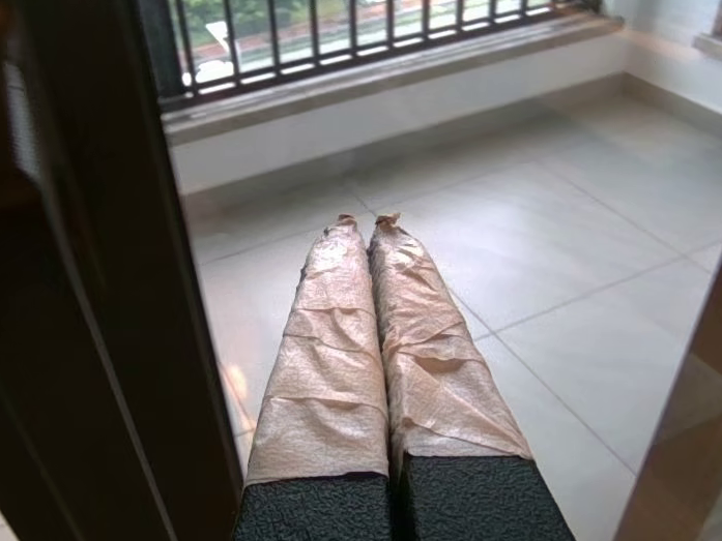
I'm wondering how far the spot at pixel (507, 77) is from the spot at pixel (440, 160).
A: 41cm
B: 82cm
A
How far would I have to move to get from the spot at pixel (310, 116) to the spot at pixel (574, 279) in a straight line?
A: 371cm
B: 181cm
C: 43cm
D: 88cm
D
closer one? the spot at pixel (507, 77) / the spot at pixel (310, 116)
A: the spot at pixel (310, 116)
B: the spot at pixel (507, 77)
A
Need depth of the spot at pixel (432, 130) from the camera.
A: 143cm
B: 90cm
C: 361cm
D: 227cm
D
I want to know how far the spot at pixel (535, 129) is from the camera.
A: 399cm
B: 232cm
B
The spot at pixel (440, 160) further away than the spot at pixel (574, 279)?
A: Yes
B: No
A
